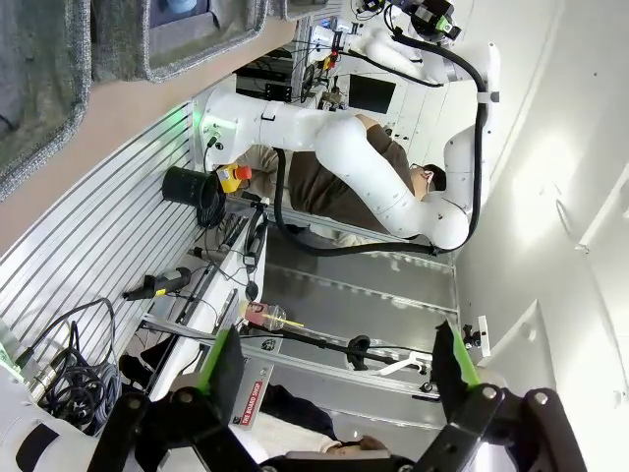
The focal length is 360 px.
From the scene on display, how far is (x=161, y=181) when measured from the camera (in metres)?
0.717

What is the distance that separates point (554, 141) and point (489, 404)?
3130mm

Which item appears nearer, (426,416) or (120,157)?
(120,157)

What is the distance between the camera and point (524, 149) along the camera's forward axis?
2.979 metres

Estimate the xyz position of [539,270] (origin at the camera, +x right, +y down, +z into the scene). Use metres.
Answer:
(1.721, 0.229, 2.397)

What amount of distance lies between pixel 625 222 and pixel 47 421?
7.838 ft

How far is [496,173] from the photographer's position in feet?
11.784

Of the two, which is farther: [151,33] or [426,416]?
[426,416]

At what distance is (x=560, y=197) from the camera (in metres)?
2.240

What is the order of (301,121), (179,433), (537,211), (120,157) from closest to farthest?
(179,433) < (120,157) < (301,121) < (537,211)

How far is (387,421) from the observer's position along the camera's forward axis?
115.97 inches

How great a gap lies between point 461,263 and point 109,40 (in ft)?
14.427

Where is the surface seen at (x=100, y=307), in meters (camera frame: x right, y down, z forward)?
(-0.409, 0.124, 0.579)

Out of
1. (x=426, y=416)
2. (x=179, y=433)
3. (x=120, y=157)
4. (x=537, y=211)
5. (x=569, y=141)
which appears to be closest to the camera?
(x=179, y=433)

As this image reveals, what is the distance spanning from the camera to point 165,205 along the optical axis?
75.9cm

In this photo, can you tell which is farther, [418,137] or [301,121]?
[418,137]

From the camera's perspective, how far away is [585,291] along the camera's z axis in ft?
5.794

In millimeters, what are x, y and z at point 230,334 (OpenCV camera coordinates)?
(-34, 36, 133)

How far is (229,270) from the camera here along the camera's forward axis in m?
1.049

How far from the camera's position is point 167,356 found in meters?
0.782

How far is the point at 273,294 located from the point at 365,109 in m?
2.009

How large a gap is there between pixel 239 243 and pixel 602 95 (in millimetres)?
2523

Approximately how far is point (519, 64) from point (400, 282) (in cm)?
263.8
